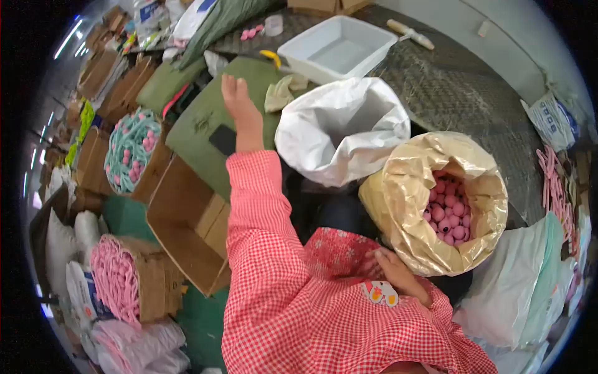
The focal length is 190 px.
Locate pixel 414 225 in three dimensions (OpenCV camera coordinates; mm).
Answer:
(189, 60, 319)

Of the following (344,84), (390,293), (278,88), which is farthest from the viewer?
(278,88)

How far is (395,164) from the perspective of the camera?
0.32 m

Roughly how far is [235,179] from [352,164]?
0.31m

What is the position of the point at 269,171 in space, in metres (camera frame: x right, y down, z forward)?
(-0.084, -0.041, 0.357)

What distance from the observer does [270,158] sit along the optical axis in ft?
1.18

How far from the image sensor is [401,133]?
0.48m

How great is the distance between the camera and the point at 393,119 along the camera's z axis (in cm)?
47.5

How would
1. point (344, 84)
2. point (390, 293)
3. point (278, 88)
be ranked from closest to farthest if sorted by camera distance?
1. point (390, 293)
2. point (344, 84)
3. point (278, 88)

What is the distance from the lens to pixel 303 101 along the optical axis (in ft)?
1.61

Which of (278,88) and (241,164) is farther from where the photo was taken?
(278,88)

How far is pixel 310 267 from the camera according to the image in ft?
1.64

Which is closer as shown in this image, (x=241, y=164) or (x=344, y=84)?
(x=241, y=164)

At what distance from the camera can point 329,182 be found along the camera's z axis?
0.50 metres

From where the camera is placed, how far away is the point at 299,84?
579 mm

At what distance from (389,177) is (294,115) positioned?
0.31 m

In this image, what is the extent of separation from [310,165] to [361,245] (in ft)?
0.86

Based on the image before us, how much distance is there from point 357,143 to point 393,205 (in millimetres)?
232

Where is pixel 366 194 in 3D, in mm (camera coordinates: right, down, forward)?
(153, 4, 544)

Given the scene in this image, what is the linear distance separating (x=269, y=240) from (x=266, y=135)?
0.39m

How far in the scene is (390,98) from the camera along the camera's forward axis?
17.57 inches

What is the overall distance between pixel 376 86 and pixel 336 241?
1.450ft
